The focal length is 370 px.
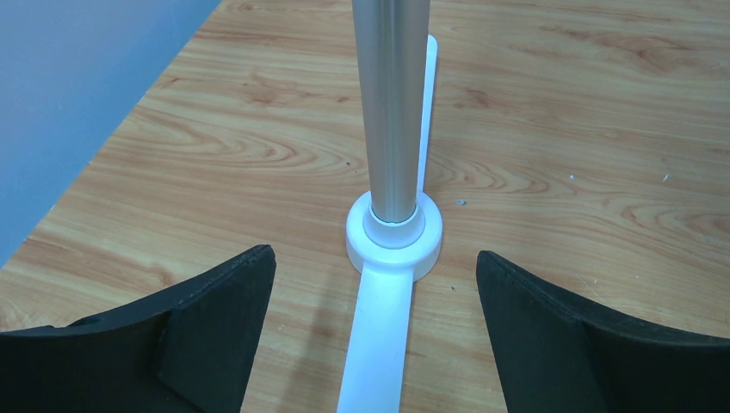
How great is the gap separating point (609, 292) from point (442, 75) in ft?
0.699

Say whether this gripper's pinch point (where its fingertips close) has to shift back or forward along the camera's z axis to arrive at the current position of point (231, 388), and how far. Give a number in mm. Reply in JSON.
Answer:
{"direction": "back", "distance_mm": 33}

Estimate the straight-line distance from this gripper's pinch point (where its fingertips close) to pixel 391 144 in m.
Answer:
0.046

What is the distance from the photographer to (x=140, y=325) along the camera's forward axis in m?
0.072

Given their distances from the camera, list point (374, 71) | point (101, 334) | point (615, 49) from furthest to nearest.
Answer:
point (615, 49) > point (374, 71) > point (101, 334)

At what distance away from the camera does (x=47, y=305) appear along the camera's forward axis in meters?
0.227

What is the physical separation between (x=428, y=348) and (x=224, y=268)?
130 millimetres

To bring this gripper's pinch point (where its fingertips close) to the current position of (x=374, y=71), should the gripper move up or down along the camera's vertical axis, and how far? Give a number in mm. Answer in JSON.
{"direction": "up", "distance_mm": 64}

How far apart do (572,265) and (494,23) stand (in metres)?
0.255

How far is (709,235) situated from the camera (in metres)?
0.232

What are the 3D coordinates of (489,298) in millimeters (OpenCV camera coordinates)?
(42, 31, 132)

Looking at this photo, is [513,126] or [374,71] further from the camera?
[513,126]

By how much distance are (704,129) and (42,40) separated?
1.615 ft

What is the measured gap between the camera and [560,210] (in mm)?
246

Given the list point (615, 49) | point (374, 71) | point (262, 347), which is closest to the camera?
point (374, 71)

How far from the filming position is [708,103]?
11.46 inches

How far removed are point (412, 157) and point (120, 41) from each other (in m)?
0.309

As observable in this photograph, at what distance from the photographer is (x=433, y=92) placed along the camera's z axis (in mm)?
313

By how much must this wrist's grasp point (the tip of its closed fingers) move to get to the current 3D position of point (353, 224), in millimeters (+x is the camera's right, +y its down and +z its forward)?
(-10, -10, 66)

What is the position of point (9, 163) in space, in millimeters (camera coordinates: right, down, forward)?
(-251, -32, 255)

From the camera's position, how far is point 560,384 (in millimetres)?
82

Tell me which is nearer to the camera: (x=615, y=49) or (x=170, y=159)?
(x=170, y=159)

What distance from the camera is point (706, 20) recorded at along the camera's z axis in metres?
0.347

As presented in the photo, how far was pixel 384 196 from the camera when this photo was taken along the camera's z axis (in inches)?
7.10

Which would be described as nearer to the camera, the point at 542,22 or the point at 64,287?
the point at 64,287

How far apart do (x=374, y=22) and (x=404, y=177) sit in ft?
0.245

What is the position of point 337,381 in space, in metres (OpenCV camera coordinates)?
(-0.018, 0.091, 0.197)
